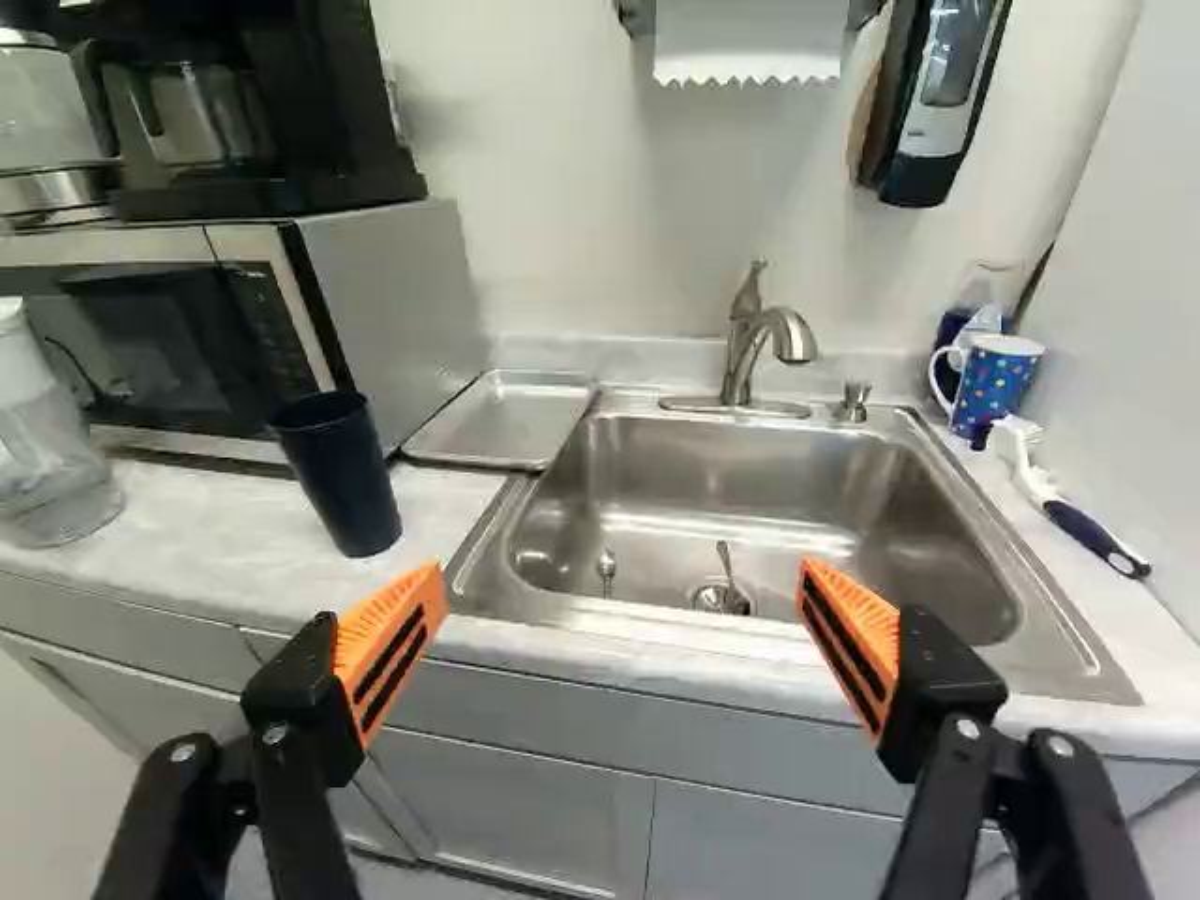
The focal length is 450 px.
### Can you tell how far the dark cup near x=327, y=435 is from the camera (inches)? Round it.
16 inches

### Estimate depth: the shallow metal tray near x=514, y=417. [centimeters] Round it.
77 centimeters

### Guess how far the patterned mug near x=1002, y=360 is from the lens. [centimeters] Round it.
61 centimeters

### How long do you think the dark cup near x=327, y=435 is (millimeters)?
178 millimeters

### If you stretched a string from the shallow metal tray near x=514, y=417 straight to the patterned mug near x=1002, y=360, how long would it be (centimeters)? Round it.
73 centimeters

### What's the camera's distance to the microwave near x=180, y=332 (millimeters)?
510 millimeters

